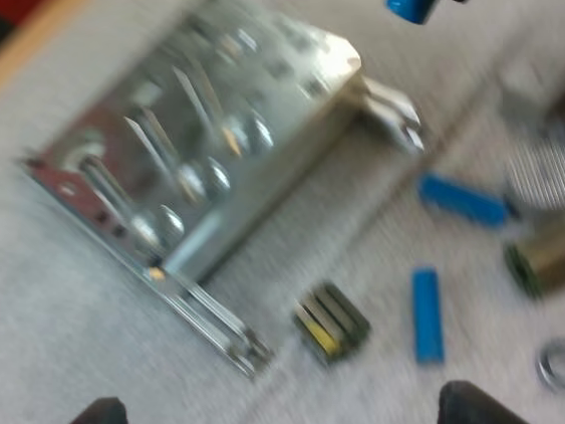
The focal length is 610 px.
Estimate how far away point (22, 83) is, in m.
0.64
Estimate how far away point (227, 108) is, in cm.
47.3
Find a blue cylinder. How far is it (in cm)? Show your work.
Pixel: (428, 320)
Opposite edges: (425, 267), (430, 362)
Apparent size = sqrt((430 - 425)^2 + (362 - 267)^2) = 95 px
Real size ≈ 6.6 cm
Depth = focal length * real size / apparent size = 610 * 6.6 / 95 = 42.4 cm
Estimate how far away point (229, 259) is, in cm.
47.7
